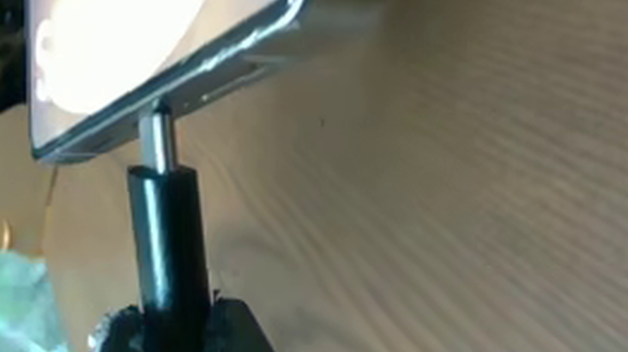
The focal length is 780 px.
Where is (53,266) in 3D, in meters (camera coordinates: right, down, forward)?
(-0.290, 0.103, 0.849)

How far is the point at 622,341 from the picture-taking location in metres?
0.221

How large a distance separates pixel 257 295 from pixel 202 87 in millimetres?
334

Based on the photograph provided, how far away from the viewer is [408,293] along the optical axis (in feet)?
0.977

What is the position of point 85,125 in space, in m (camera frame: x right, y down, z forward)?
(-0.030, -0.006, 0.098)

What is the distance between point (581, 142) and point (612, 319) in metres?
0.048

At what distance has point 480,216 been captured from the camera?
0.270 m

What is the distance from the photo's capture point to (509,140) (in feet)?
0.863

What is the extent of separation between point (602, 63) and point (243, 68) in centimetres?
18.6

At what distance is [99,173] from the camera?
71.7cm

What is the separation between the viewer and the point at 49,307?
3.205ft

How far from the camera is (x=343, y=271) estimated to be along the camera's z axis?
33.7 cm

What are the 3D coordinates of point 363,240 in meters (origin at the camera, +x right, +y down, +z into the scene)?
(0.018, 0.025, 0.328)

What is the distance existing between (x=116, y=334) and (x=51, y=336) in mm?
981

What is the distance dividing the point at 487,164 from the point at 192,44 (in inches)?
8.22

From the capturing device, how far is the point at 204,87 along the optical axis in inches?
3.05

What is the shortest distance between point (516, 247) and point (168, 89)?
0.194m

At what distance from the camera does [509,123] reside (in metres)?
0.264

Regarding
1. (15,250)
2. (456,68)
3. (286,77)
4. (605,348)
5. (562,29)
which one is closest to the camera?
(605,348)

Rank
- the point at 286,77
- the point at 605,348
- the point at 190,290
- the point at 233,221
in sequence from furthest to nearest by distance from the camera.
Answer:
the point at 233,221 > the point at 286,77 > the point at 605,348 > the point at 190,290

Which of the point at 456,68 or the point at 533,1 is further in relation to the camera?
the point at 456,68

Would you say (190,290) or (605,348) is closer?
(190,290)

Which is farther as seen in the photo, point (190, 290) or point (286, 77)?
point (286, 77)
